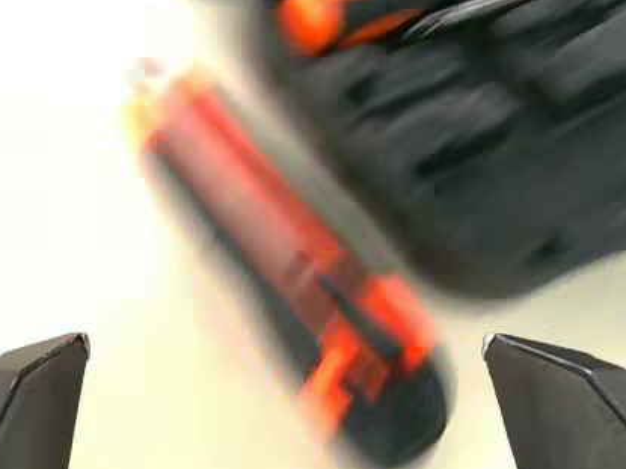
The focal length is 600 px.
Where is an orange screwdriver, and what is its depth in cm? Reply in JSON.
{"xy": [353, 5], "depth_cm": 18.3}
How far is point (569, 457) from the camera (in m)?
0.08
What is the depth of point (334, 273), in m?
0.15
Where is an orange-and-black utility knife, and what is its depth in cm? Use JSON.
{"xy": [356, 334], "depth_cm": 14.3}
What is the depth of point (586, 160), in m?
0.19
